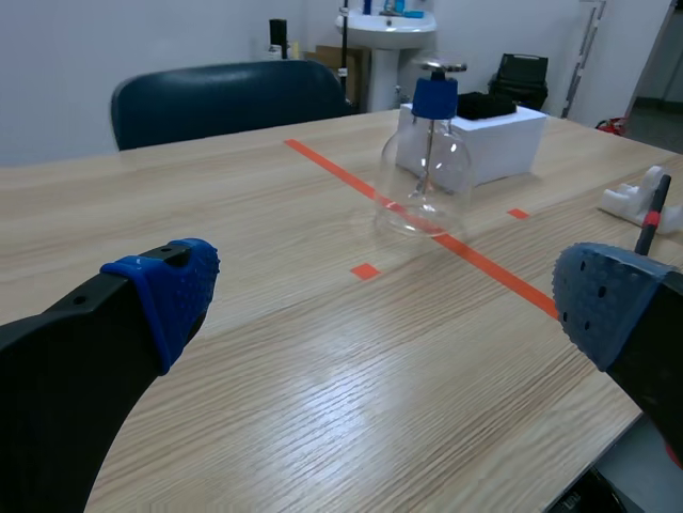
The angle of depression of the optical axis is 35 deg.
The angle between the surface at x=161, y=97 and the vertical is 37 deg.
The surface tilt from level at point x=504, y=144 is 90 deg.
